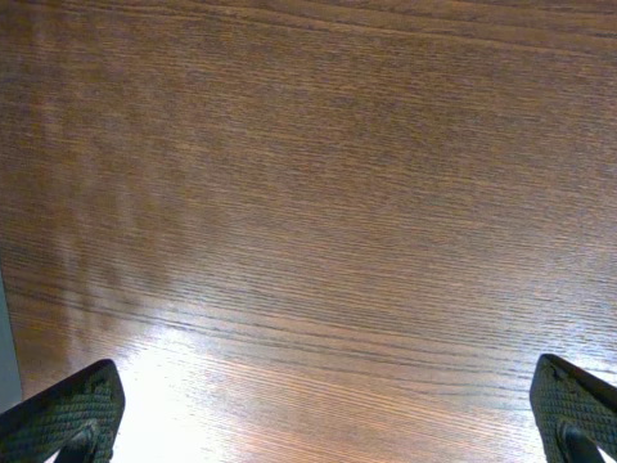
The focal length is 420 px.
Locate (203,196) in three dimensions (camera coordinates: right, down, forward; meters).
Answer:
(-0.052, -0.018, 0.211)

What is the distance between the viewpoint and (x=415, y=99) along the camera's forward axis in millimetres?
170

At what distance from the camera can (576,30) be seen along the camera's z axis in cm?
14.7

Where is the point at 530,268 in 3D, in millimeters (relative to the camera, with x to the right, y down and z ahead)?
(100, 16, 181)

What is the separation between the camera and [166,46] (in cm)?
19.0

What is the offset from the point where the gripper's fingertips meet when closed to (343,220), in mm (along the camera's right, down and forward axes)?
(13, -39, 101)

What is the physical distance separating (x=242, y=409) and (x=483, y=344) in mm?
148

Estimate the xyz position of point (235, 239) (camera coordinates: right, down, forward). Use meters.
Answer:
(-0.037, 0.004, 0.215)

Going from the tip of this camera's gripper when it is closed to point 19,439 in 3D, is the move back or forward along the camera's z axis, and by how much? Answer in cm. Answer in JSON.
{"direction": "back", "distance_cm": 2.8}

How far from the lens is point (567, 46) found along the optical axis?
0.15 meters

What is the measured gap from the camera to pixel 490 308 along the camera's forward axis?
19.3 cm

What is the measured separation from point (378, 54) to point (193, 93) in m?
0.09

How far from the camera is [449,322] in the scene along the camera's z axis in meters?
0.20

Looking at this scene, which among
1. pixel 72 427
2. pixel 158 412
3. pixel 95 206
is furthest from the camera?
pixel 158 412

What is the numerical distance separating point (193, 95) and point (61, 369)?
210mm

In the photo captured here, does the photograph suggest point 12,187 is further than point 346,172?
Yes

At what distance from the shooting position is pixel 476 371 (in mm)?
206

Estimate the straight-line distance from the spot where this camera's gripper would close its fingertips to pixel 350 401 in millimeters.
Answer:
153

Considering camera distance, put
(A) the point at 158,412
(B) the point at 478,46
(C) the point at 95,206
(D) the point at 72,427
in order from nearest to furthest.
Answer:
(D) the point at 72,427
(B) the point at 478,46
(C) the point at 95,206
(A) the point at 158,412

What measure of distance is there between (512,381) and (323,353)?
9.7 cm

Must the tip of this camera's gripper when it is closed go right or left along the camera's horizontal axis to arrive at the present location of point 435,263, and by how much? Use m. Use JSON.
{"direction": "right", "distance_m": 0.055}

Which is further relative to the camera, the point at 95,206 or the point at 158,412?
the point at 158,412

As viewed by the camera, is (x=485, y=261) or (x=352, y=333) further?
(x=352, y=333)

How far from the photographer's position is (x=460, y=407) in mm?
216

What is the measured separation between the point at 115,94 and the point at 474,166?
0.17 m

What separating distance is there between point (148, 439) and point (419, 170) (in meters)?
0.25

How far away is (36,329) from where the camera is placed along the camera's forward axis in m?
0.28
